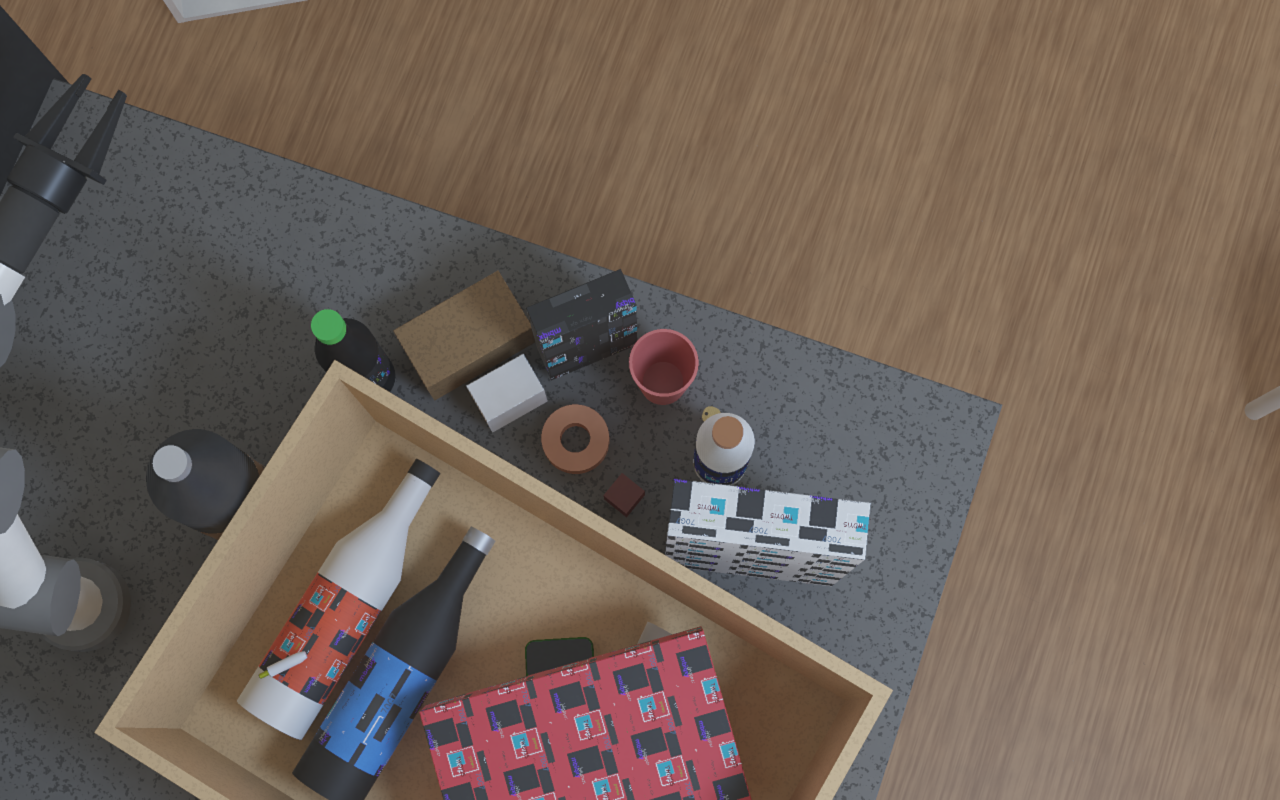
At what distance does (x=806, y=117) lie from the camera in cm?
261.7

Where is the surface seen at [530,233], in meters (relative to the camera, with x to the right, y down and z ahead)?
(-0.170, -0.258, 2.582)

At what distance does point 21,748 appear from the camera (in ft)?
5.626

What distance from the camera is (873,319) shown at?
2.552 m

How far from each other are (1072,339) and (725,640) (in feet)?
3.451

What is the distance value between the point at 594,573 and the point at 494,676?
14.8 cm

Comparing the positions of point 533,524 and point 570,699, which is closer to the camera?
point 570,699

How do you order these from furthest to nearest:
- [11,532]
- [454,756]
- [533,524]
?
[533,524] → [454,756] → [11,532]

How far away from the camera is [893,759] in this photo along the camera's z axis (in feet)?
7.947

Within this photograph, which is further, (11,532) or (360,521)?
(360,521)

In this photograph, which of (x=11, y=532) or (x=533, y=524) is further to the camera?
(x=533, y=524)

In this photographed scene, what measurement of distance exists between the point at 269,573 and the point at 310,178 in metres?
0.440

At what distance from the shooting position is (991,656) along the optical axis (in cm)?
245.1

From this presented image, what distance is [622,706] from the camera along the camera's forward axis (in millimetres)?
1598

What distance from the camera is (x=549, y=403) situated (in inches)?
70.24

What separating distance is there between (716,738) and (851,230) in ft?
3.852

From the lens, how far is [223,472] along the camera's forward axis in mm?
1514

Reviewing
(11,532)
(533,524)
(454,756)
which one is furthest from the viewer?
(533,524)

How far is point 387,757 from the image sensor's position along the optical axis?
166.3 cm

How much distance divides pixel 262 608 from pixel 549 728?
13.88 inches

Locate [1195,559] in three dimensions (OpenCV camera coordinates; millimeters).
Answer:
(826, 237, 2478)

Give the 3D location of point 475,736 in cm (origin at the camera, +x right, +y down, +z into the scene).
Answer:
(-15.8, 32.2, 159.6)

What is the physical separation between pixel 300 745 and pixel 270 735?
0.033 m
